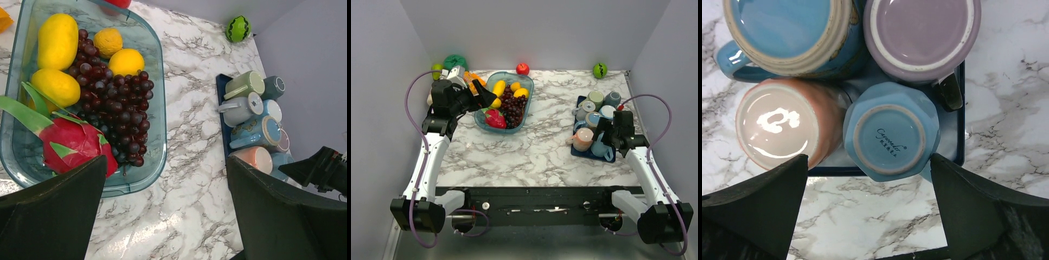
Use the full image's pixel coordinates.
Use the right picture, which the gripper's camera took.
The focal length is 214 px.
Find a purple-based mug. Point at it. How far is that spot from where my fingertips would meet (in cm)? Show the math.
Where the fingertips would meet: pixel (868, 159), depth ≈ 14.9 cm
Purple-based mug: pixel (921, 32), depth ≈ 14.8 cm
Ahead = object depth - fingertip depth = 14.8 - 14.9 = -0.1 cm
Right of the fingertips ≈ 3.8 cm
Down from the fingertips ≈ -8.9 cm
Distance = √(ahead² + right² + down²) = √((-0.1)² + 3.8² + (-8.9)²) = 9.7 cm
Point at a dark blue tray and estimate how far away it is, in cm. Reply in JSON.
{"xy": [832, 170], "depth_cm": 27.0}
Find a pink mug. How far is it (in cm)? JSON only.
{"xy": [778, 124], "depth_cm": 16.9}
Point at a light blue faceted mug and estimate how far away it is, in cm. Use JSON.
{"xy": [891, 132], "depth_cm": 13.9}
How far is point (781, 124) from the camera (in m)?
0.17
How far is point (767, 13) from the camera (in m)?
0.13
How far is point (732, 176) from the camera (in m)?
0.29
